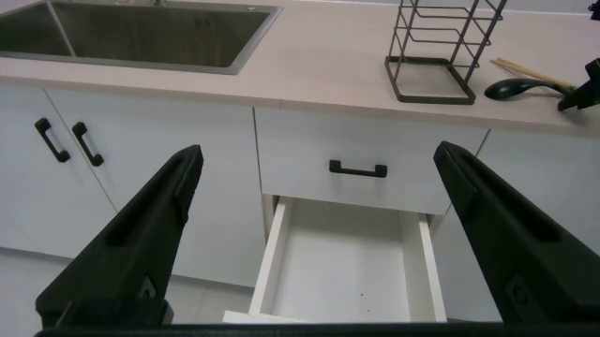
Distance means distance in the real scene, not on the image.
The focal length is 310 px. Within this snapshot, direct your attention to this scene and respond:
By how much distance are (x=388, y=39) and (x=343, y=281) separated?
0.557m

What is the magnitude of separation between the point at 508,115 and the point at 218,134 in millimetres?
471

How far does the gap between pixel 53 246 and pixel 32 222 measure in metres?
0.119

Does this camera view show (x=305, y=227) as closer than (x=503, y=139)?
No

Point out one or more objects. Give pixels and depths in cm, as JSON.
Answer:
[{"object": "open white drawer", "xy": [347, 262], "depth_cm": 73.3}]

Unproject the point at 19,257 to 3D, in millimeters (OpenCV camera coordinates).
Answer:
(-995, 294, 1091)

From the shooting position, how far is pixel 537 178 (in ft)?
1.717

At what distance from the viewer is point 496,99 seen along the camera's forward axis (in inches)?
19.25

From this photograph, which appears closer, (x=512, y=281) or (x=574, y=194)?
(x=512, y=281)

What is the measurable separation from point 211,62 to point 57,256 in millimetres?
888

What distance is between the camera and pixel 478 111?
462 mm

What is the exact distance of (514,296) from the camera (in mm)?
83

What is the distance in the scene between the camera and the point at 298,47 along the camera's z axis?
649 millimetres

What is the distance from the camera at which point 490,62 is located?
2.007 feet

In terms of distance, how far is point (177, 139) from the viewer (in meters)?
0.583

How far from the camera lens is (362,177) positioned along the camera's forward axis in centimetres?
58.0

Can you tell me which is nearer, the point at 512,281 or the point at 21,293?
the point at 512,281

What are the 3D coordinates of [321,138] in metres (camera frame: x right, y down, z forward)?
(0.038, -0.064, 0.534)
